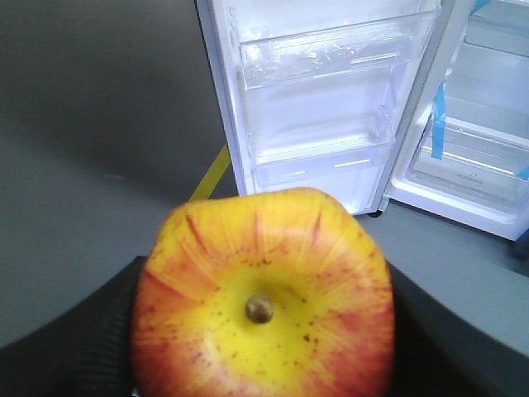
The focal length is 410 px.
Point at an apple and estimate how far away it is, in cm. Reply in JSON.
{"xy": [263, 282], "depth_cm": 9.7}
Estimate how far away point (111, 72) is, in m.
1.663
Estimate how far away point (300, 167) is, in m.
0.847
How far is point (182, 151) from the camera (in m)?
1.417
